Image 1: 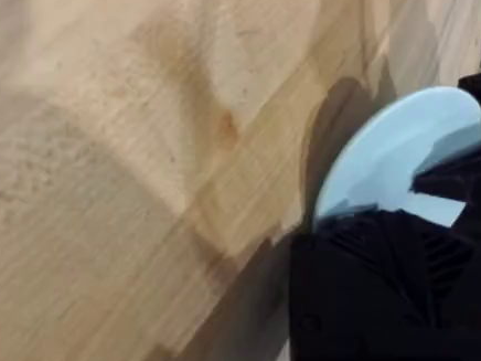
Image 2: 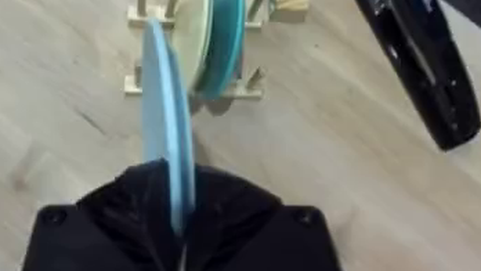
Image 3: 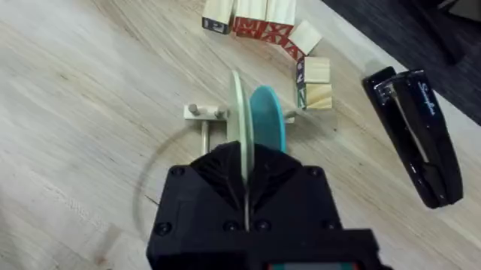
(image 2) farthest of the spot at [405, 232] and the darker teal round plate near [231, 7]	The spot at [405, 232].
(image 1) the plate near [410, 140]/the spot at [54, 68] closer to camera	The spot at [54, 68].
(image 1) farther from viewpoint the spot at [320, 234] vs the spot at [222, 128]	The spot at [320, 234].
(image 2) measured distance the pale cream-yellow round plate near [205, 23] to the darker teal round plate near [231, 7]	27 mm.
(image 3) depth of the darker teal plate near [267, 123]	239 mm.
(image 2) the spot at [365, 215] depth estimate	485 mm.
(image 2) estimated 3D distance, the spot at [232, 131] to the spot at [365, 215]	144 mm.
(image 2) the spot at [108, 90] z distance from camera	458 mm.
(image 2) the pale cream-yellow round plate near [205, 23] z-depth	374 mm.
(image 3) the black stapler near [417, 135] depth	313 mm.
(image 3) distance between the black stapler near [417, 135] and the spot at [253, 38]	220 mm.
